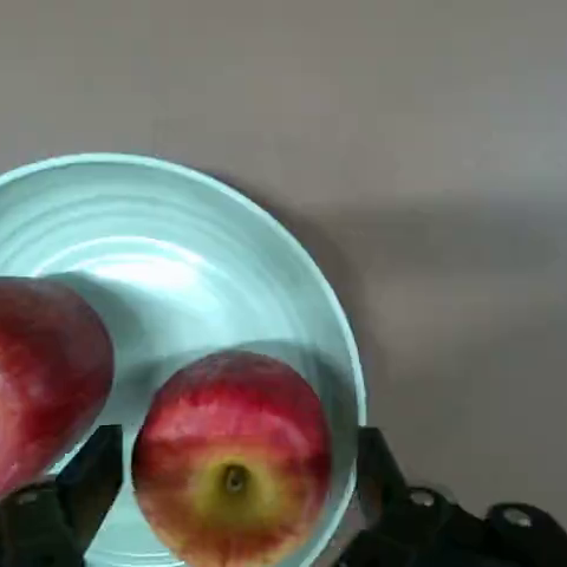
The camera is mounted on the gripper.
Is the gripper's aim off the green plate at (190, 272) by no more than 3 centimeters? (Y/N)

N

What is the forward (approach-axis) distance from the jaw tips to the green plate (centimeters)? Tell me briefly.

Around 4.1 centimeters to go.

How far am I from the red apple at (233, 455), measured at the fingertips (centimeters)? Tell me briefly.

That's about 1.7 centimeters.

